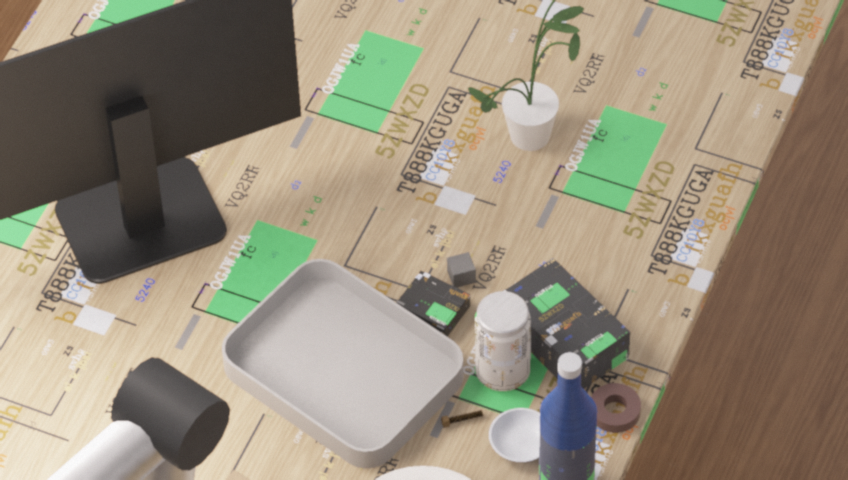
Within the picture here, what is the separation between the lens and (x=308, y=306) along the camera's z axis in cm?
462.2

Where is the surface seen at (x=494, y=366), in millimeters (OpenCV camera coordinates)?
(97, 175, 4480)

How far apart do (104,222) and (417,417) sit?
58.3cm

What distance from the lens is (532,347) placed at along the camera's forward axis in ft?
14.942

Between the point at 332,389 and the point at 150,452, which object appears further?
the point at 332,389

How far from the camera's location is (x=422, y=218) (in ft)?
15.475

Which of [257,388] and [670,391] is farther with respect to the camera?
[670,391]

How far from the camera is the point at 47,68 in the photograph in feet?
14.374

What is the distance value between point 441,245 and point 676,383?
2.800 ft

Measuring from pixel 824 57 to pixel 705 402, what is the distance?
785mm

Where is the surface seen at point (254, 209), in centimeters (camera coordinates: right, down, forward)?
(-24.7, -4.5, 473.3)

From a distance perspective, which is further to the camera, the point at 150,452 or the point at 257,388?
the point at 257,388

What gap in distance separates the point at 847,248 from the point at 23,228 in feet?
5.117

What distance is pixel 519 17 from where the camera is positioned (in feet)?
16.221

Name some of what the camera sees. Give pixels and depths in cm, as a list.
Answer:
- bowl (516, 434): 448.3 cm
- monitor (141, 125): 451.0 cm

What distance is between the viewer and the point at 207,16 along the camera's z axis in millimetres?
4436

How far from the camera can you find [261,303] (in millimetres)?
4578

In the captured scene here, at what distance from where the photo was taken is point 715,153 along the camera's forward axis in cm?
477.8
